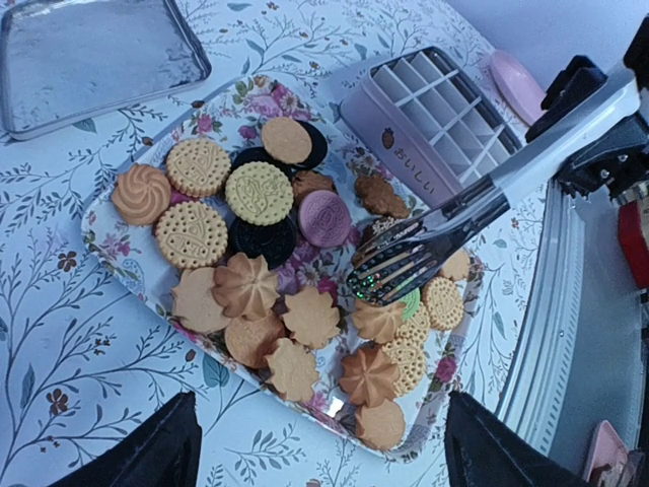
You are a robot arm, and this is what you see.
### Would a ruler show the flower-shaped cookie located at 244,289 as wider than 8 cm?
No

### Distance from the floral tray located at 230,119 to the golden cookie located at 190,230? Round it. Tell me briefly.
Straight line: 11 cm.

